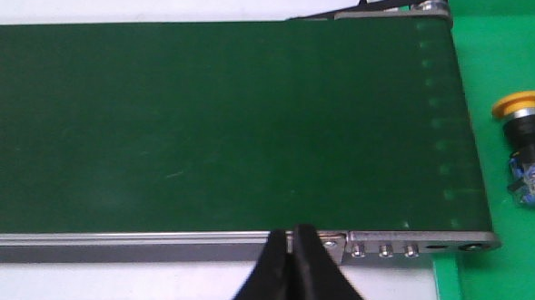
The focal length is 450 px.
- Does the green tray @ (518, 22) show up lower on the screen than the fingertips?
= no
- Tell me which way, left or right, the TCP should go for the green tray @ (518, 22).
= right
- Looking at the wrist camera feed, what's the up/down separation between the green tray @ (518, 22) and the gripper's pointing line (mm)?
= up by 31
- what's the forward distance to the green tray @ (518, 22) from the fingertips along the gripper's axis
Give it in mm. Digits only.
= 298
